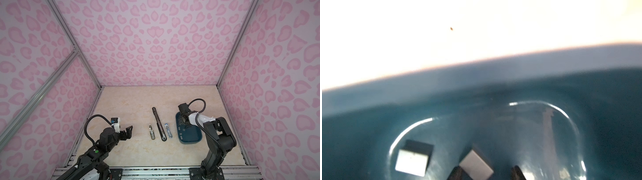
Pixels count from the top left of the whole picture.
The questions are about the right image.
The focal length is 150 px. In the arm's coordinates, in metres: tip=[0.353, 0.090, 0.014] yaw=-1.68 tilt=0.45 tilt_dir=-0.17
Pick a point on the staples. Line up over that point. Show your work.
Staples: pixel (410, 162)
Where the gripper would land: (484, 174)
Error right in the image ≈ -0.044 m
Error up in the image ≈ 0.010 m
Image right, in the arm's axes = (cos(yaw), sin(yaw)) = (cos(-1.68), sin(-1.68)) = (-0.109, -0.994)
Image up, in the arm's axes = (-sin(yaw), cos(yaw)) = (0.994, -0.109)
Move = error right * image right + error up * image up = -0.044 * (-0.109, -0.994) + 0.010 * (0.994, -0.109) = (0.015, 0.043) m
Goal = tip + move = (0.353, 0.090) + (0.015, 0.043) = (0.368, 0.133) m
Distance to move = sqrt(0.015^2 + 0.043^2) = 0.046 m
Lined up before moving (within 0.02 m)? 0.046 >= 0.02, so no
